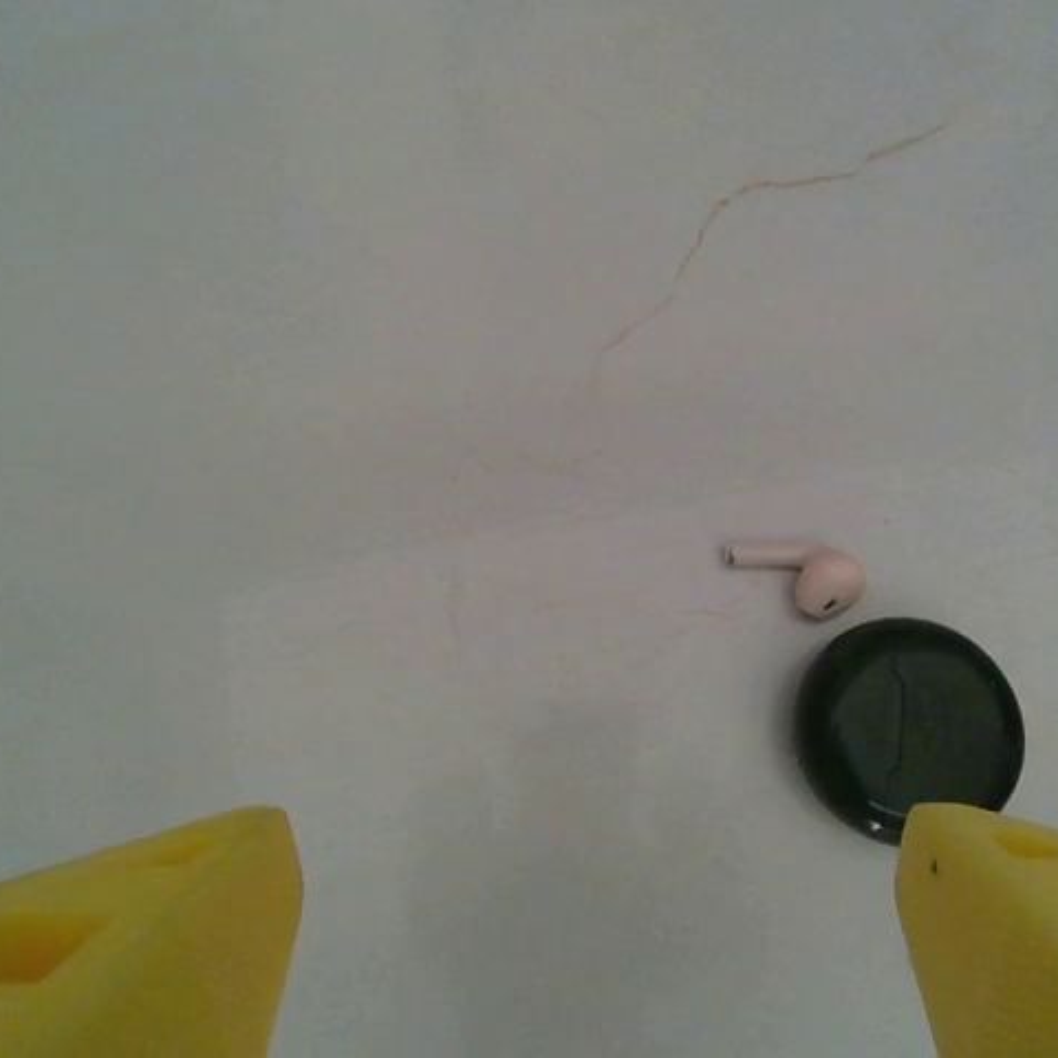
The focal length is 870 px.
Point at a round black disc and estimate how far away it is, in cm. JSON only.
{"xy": [911, 728], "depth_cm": 18.2}
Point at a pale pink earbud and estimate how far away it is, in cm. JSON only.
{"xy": [807, 578], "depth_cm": 20.1}
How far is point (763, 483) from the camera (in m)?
0.214
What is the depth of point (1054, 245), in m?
0.232
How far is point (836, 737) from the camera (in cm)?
18.1
